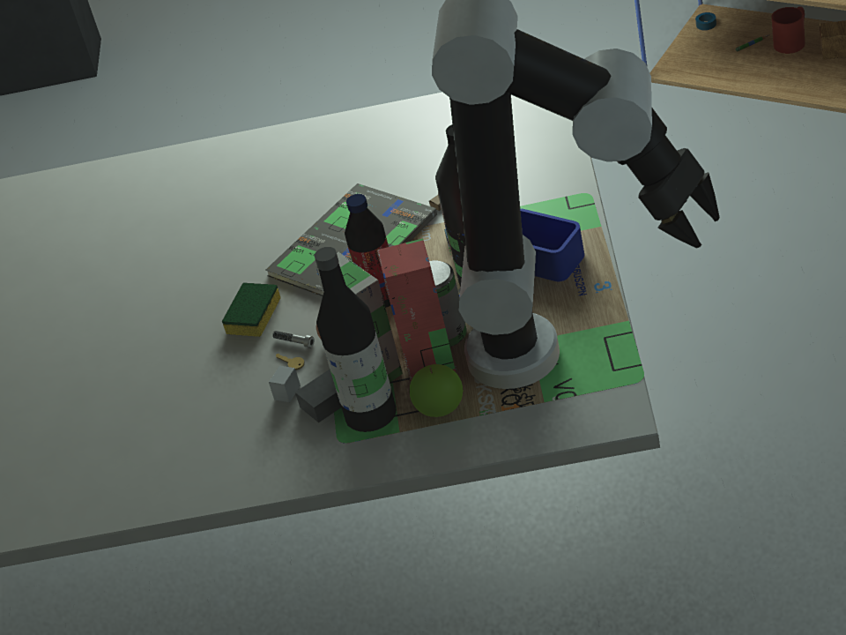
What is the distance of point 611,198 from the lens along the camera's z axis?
393.2 centimetres

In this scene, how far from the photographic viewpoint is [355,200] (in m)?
2.704

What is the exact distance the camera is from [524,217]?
283.4cm

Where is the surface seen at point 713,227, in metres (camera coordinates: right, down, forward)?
(0.604, -0.186, 3.797)

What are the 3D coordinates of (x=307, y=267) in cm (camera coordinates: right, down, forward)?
(-18.2, -7.9, 289.3)

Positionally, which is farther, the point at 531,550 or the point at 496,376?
the point at 531,550

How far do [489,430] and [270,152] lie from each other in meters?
0.837

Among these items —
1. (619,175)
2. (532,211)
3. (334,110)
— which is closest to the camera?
(532,211)

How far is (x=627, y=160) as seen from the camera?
2.412 meters

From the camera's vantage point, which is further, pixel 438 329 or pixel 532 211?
pixel 532 211

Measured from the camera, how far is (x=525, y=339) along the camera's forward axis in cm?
260.3

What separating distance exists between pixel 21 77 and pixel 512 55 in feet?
8.806

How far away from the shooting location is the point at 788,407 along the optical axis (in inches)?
132.82

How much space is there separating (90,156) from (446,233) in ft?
5.827

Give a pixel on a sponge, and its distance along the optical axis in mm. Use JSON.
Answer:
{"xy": [251, 310], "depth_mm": 2817}

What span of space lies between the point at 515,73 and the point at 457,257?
457 mm

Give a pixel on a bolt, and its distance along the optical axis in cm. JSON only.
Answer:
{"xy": [295, 339], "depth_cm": 276.9}

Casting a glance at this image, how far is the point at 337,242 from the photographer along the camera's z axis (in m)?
2.928

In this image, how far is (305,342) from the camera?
2758 mm
